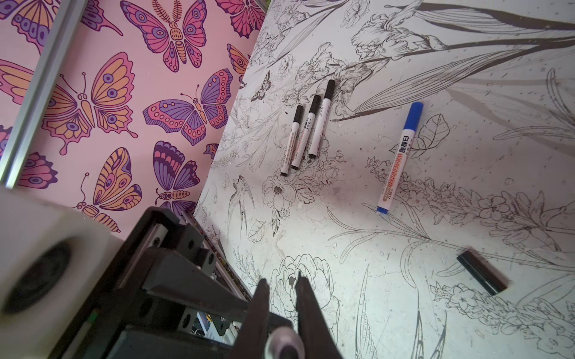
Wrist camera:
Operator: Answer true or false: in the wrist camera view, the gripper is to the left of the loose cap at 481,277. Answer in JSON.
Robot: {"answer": "true"}
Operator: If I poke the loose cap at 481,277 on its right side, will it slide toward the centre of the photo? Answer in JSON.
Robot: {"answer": "yes"}
